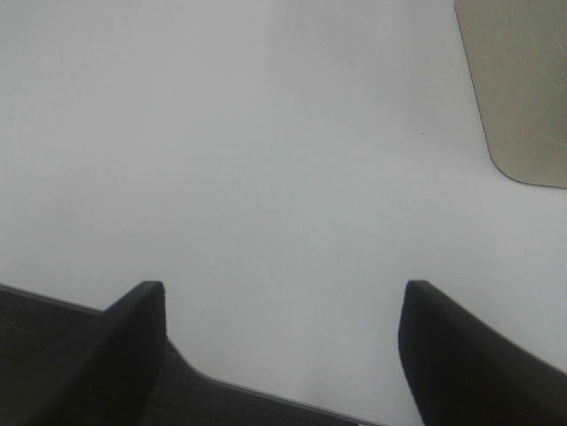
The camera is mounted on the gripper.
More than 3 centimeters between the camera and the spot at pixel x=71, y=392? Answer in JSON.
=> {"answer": true}
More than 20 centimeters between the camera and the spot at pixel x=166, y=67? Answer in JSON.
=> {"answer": true}
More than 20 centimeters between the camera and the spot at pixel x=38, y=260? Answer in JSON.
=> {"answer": true}
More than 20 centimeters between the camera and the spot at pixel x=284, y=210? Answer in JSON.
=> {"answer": true}
